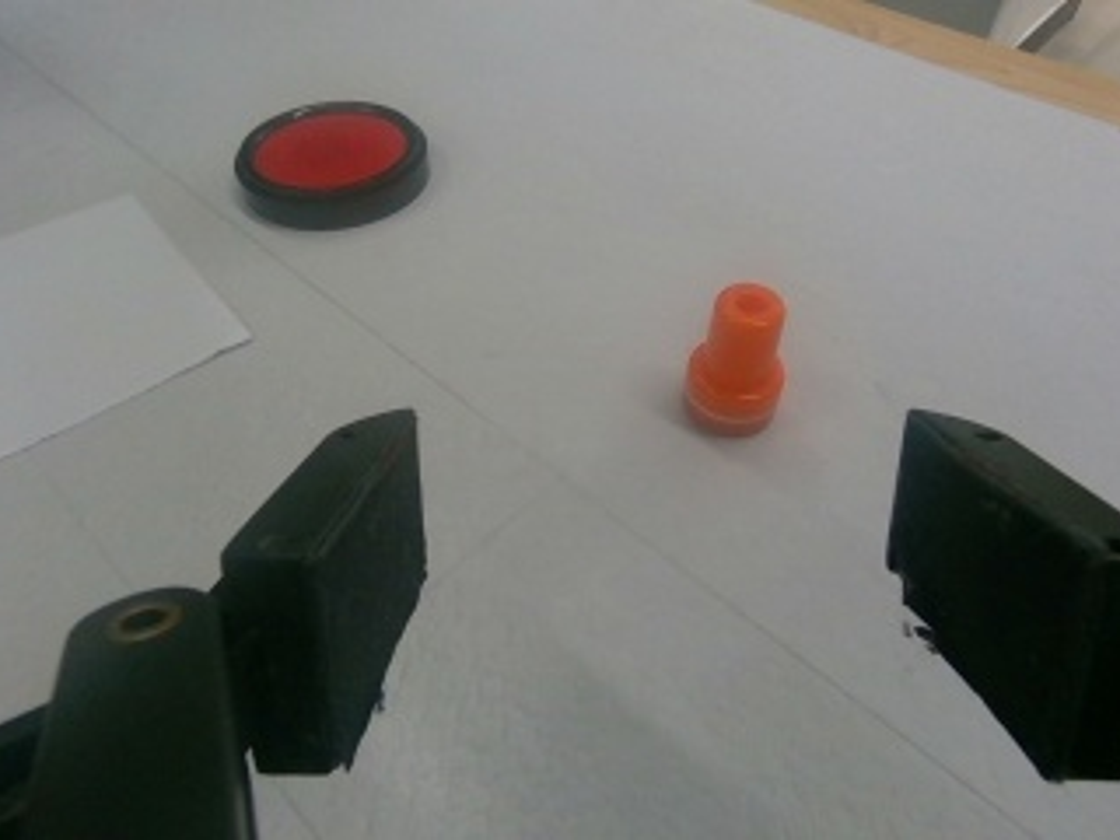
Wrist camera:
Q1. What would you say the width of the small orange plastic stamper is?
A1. Approximately 0.024 m.

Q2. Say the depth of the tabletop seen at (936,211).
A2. The depth is 0.281 m.

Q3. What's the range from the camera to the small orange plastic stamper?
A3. 0.191 m.

